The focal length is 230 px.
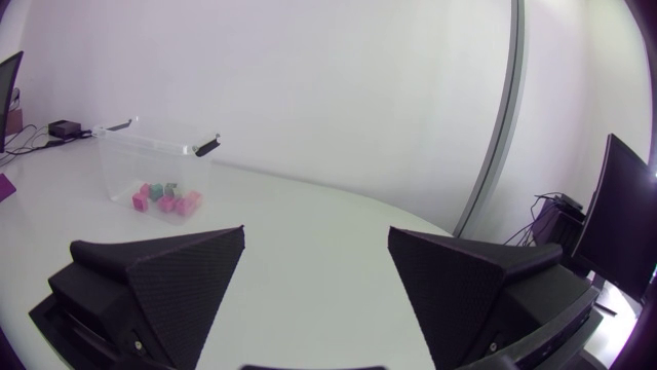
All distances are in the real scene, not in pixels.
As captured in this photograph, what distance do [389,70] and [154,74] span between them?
85.2cm

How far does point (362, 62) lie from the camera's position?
68.4 centimetres

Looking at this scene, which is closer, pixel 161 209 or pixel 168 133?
pixel 161 209

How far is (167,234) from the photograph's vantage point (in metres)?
0.373

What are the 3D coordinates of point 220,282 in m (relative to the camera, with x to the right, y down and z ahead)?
(-0.038, 0.042, 0.077)

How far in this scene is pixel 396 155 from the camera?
0.790 m

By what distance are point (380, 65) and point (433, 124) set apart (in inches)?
11.21

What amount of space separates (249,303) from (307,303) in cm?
8.9

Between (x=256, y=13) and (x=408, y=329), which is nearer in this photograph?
(x=408, y=329)

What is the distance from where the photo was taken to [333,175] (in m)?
0.809

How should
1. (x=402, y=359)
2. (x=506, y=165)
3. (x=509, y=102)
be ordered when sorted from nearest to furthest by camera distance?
(x=402, y=359) → (x=509, y=102) → (x=506, y=165)

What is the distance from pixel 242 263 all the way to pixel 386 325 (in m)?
0.264

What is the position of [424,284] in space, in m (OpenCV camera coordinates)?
(0.037, 0.040, 0.070)

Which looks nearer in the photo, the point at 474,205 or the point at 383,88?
the point at 474,205

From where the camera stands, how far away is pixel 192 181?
419mm

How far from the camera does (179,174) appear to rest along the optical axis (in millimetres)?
370

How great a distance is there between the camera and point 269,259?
402 millimetres

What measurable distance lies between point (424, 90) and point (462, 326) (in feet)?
2.658

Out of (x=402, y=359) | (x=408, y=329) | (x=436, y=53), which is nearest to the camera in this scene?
(x=402, y=359)

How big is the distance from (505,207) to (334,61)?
104.7 cm

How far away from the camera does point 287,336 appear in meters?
0.259

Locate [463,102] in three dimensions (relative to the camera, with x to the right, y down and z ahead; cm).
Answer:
(53.9, -26.5, 72.6)

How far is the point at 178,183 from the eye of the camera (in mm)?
379
